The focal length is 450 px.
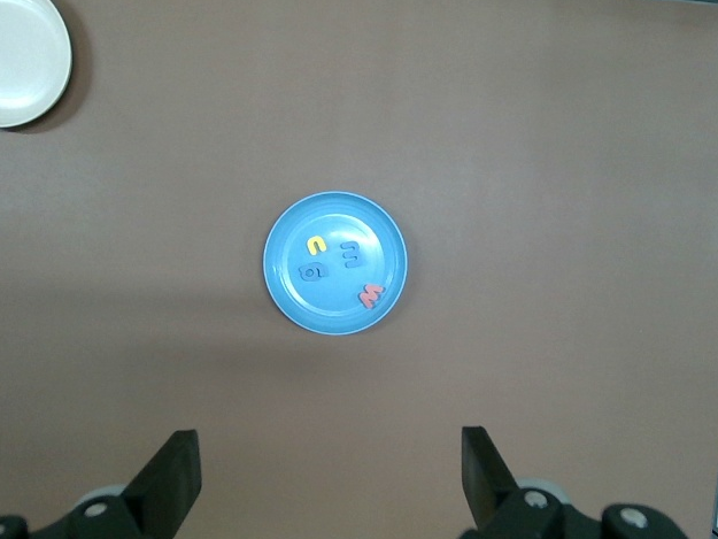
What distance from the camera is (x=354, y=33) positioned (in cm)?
61.3

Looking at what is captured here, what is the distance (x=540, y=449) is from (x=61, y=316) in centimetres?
72.7

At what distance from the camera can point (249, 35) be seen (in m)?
0.610

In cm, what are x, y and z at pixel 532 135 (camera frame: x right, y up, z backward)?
(24.6, 19.1, -62.8)

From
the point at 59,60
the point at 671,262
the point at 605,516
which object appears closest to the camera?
the point at 605,516

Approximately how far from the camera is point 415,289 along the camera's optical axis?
0.640 metres

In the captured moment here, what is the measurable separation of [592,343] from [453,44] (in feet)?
1.559

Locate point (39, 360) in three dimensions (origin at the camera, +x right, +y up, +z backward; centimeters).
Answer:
(-45.9, -13.0, -63.3)

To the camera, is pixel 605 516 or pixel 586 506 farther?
pixel 586 506

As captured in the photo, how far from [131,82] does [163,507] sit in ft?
2.107

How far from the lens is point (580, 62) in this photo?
24.52 inches

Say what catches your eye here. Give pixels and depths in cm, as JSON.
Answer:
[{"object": "blue plate", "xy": [337, 308], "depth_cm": 63.3}]

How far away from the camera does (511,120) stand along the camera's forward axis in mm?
626

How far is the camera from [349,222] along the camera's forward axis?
2.060ft

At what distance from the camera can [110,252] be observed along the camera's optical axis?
62.5cm

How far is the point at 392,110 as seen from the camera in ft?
2.040

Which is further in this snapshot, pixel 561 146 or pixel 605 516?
pixel 561 146

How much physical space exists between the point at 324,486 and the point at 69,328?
43.6 cm
